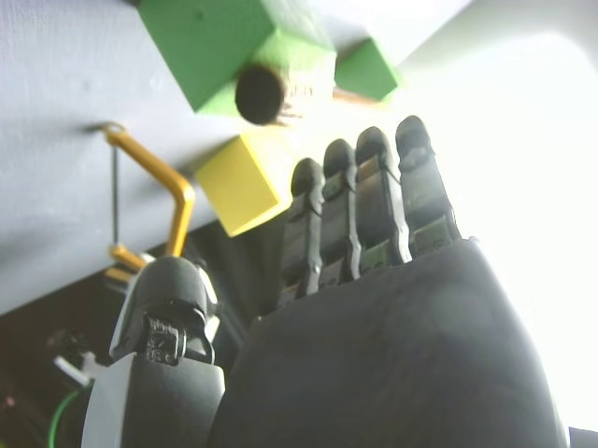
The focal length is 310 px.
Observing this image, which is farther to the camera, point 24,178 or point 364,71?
point 364,71

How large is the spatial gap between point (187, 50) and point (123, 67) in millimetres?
75

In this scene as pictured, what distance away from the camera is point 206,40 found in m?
0.148

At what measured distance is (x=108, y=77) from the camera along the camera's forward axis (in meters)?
0.197

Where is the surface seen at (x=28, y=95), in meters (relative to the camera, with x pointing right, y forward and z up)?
(-0.169, 0.173, 0.083)

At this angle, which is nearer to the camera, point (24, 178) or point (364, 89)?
point (24, 178)

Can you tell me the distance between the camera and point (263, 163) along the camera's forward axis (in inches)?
17.72

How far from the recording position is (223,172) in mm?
470

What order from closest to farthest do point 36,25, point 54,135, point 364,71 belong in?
point 36,25 → point 54,135 → point 364,71

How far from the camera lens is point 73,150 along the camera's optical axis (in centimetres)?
25.1

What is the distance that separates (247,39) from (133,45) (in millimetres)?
94

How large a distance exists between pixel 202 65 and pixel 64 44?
0.251 feet

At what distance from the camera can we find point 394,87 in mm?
375

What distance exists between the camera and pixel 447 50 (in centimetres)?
50.9

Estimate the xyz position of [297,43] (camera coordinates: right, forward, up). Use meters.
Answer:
(-0.011, 0.152, 0.097)

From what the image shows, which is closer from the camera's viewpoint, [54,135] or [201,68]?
[201,68]

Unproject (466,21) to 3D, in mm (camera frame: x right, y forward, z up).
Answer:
(226, 467, 333)

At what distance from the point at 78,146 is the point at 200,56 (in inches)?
6.65

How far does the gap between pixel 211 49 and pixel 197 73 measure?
14 millimetres

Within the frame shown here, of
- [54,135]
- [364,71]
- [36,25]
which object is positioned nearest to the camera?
[36,25]

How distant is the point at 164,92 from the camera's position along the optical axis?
0.247 meters

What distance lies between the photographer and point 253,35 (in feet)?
0.451

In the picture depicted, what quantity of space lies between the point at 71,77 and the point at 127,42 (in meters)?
0.040
